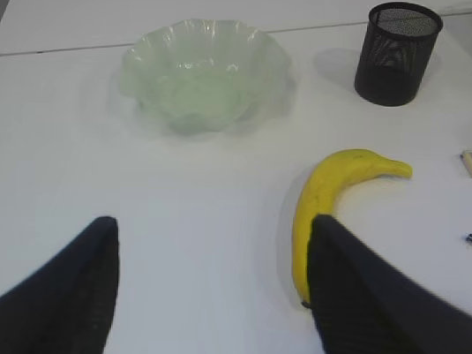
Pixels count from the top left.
Operator: What is the projected distance from the fingertips to the banana located at (347, 168) along the approach direction? Use meters. Round it.
Robot: roughly 0.31 m
Operator: How far to the left or right of where the gripper is pointing is the banana located at (347, 168)? Use meters. Round it.
Robot: right 0.14 m
